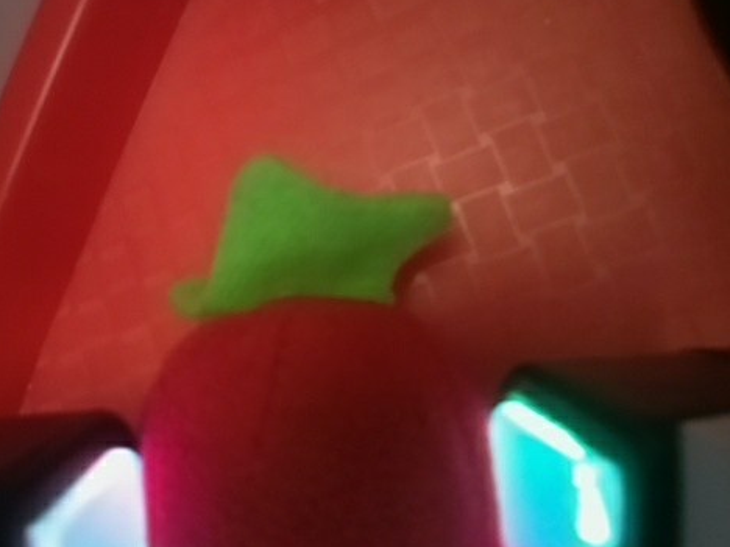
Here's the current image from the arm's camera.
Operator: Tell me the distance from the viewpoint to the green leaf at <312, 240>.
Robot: 7.9 centimeters
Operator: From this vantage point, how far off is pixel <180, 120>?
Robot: 9.3 centimeters
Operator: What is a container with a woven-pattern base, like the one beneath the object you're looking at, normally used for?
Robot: It is normally used for holding or carrying things.
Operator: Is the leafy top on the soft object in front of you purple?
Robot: No, it's green.
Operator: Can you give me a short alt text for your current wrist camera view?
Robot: Blurry close-up of a red, fabric-like object with a green top, between gripper fingers over a reddish woven-textured surface.
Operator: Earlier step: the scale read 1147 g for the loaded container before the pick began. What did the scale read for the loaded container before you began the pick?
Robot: The scale read 1147 g.
